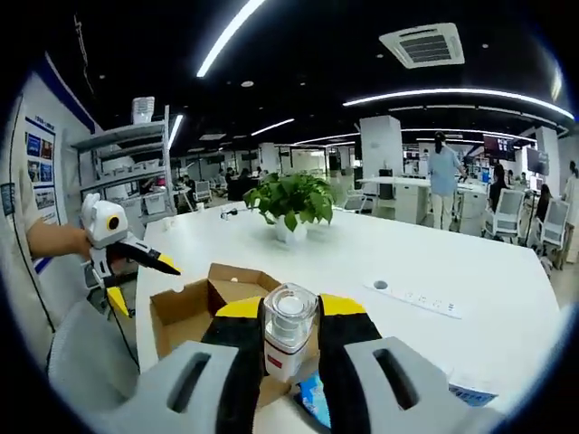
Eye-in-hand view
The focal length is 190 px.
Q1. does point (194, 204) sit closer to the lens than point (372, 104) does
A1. no

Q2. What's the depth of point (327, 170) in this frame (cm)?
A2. 562

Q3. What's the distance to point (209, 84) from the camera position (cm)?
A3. 258

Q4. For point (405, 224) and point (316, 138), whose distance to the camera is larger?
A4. point (316, 138)

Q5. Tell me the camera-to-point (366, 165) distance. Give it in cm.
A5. 531

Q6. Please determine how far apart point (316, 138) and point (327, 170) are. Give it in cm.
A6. 102

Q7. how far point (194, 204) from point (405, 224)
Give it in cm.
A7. 538

